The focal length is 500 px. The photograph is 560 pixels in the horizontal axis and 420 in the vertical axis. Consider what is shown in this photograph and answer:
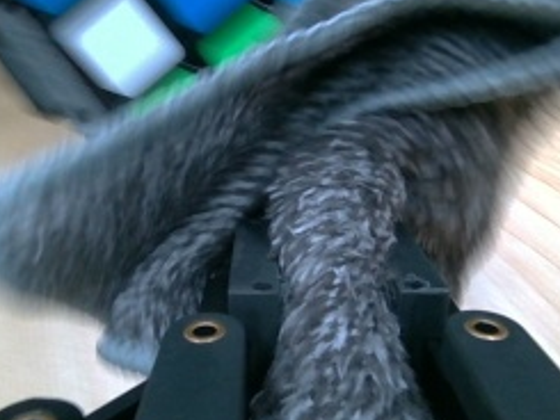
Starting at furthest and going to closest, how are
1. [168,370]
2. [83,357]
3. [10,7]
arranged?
[83,357]
[10,7]
[168,370]

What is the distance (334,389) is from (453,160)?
5.3cm

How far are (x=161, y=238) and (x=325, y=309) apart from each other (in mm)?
40

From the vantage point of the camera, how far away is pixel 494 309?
0.179 m

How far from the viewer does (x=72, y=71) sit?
0.111 m

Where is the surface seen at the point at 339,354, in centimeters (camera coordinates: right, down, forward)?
(0.8, 1.9, 6.3)

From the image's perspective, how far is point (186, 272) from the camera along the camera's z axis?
92 mm

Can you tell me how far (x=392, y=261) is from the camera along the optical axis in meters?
0.082

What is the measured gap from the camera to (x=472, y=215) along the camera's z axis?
99 mm

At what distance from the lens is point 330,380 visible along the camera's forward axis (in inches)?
2.42

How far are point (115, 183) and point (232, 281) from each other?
28mm

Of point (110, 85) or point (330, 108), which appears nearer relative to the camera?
point (330, 108)

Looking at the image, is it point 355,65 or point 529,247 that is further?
point 529,247

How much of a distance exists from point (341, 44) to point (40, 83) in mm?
67

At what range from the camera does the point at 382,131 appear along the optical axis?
9.2 cm

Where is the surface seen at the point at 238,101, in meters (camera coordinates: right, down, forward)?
(-0.007, -0.020, 0.090)

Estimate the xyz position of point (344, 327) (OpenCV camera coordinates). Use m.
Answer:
(0.009, 0.016, 0.066)

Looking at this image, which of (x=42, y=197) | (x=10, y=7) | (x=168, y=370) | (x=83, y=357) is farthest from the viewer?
(x=83, y=357)

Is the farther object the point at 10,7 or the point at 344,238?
the point at 10,7

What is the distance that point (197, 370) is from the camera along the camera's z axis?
61 millimetres

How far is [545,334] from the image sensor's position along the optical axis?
0.566 feet

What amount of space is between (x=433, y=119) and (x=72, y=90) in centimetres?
7.8

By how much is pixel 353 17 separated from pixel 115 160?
48 mm
